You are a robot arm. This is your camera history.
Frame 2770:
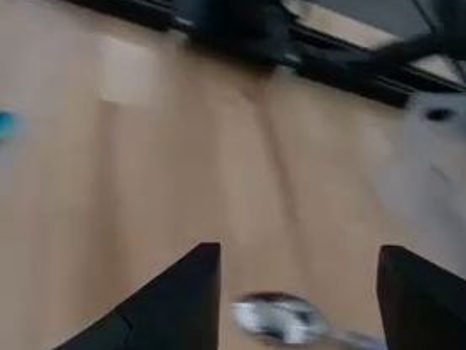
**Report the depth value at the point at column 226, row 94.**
From the lens, the point at column 226, row 94 is about 46.4 cm away.

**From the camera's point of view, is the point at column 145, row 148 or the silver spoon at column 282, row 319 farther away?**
Of the silver spoon at column 282, row 319 and the point at column 145, row 148, the camera is farther from the point at column 145, row 148.

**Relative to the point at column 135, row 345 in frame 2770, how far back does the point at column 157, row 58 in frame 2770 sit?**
Measured from the camera, the point at column 157, row 58 in frame 2770 sits behind the point at column 135, row 345 in frame 2770 by 39.2 cm.

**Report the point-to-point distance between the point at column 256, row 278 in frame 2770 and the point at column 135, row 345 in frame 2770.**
The point at column 256, row 278 in frame 2770 and the point at column 135, row 345 in frame 2770 sit about 27.6 cm from each other.

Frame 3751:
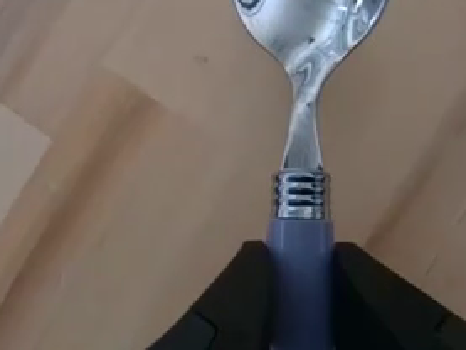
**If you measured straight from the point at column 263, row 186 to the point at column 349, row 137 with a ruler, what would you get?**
The actual distance between the point at column 263, row 186 and the point at column 349, row 137 is close to 2.7 cm.

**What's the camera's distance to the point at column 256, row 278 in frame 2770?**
Looking through the camera, the point at column 256, row 278 in frame 2770 is about 33.7 cm away.

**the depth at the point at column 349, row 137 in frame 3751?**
From where the picture was taken, the point at column 349, row 137 in frame 3751 is about 14.9 cm away.

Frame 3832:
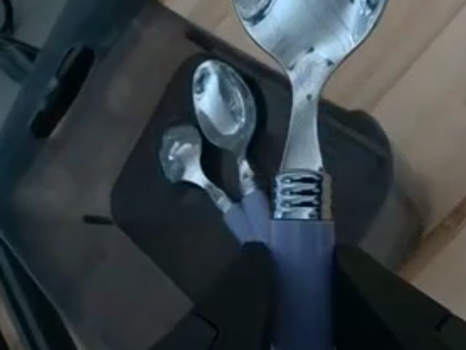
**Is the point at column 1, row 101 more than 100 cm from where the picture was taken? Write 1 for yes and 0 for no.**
1

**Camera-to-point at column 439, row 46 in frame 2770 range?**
The point at column 439, row 46 in frame 2770 appears at a camera distance of 30.9 cm.

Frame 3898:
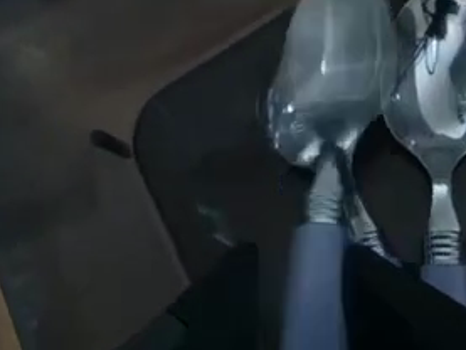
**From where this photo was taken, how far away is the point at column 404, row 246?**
The camera is separated from the point at column 404, row 246 by 15.9 cm.

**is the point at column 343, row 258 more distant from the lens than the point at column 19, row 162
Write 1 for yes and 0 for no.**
0

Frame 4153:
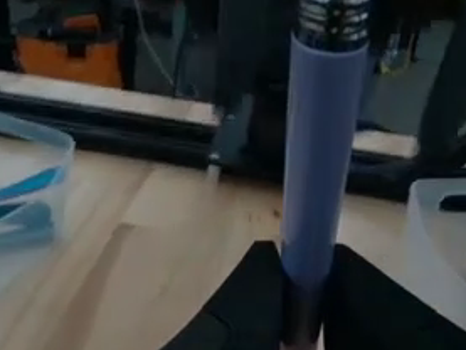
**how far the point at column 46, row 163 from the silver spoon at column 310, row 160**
The real-world distance between the point at column 46, row 163 and the silver spoon at column 310, row 160 is approximately 49.8 cm.

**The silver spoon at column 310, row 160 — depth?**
Seen from the camera, the silver spoon at column 310, row 160 lies at a depth of 7.4 cm.

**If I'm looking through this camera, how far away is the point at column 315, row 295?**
From the look of it, the point at column 315, row 295 is 9.2 cm from the camera.

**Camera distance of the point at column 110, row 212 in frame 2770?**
Measured from the camera, the point at column 110, row 212 in frame 2770 is 32.5 cm away.

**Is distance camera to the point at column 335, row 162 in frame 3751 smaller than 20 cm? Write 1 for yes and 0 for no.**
1

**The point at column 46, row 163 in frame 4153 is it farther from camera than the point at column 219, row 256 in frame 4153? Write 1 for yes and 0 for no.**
1

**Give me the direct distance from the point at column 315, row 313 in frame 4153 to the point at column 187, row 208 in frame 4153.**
The vector from the point at column 315, row 313 in frame 4153 to the point at column 187, row 208 in frame 4153 has a length of 40.2 cm.

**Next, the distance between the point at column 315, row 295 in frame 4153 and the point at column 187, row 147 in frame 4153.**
The distance of the point at column 315, row 295 in frame 4153 from the point at column 187, row 147 in frame 4153 is about 48.2 cm.

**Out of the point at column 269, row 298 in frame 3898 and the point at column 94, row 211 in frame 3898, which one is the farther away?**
Comparing the point at column 94, row 211 in frame 3898 and the point at column 269, row 298 in frame 3898, the more distant object is the point at column 94, row 211 in frame 3898.

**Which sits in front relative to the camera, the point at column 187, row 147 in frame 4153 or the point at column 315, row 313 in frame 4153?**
Of the point at column 187, row 147 in frame 4153 and the point at column 315, row 313 in frame 4153, the camera is closer to the point at column 315, row 313 in frame 4153.

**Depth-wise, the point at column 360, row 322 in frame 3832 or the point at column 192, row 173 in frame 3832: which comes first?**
Between the point at column 360, row 322 in frame 3832 and the point at column 192, row 173 in frame 3832, the lens is nearest to the point at column 360, row 322 in frame 3832.

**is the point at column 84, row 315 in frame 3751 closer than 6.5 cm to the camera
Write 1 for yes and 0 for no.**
0

